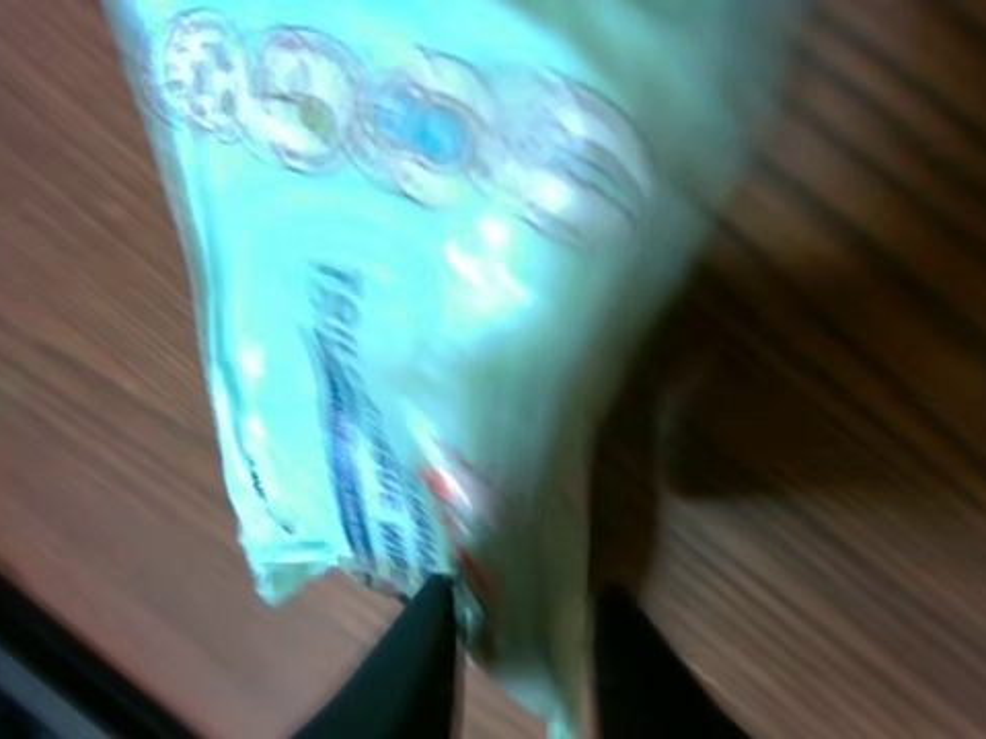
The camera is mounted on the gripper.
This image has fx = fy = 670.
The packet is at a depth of 2.6 in.
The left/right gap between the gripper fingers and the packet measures 0.3 in to the left.
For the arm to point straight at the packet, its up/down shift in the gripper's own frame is 2.4 in up.
